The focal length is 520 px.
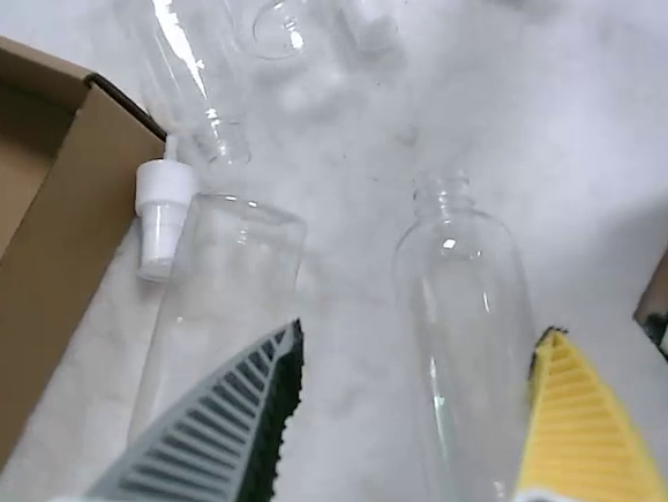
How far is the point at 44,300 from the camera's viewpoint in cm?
19.5

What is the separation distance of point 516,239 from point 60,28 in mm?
238

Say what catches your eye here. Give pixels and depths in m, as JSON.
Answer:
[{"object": "capless bottle", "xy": [460, 313], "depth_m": 0.183}, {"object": "tabletop", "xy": [616, 115], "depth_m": 0.188}]

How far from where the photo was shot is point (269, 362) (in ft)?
0.362

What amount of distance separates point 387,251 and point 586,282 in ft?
0.228

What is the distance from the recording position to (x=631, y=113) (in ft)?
0.613

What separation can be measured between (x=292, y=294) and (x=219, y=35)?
0.124 meters

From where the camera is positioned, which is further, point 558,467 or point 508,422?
point 508,422

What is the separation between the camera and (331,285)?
0.645 feet

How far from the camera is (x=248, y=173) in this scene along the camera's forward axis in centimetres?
21.5

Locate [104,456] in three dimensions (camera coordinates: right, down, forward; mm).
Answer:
(-88, 78, 200)

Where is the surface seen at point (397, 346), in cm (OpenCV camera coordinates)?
(2.3, 3.4, 18.6)

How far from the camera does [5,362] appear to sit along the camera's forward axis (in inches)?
7.41

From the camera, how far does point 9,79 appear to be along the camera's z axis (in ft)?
0.802

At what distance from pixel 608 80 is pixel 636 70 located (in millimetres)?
10

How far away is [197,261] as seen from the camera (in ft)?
0.694
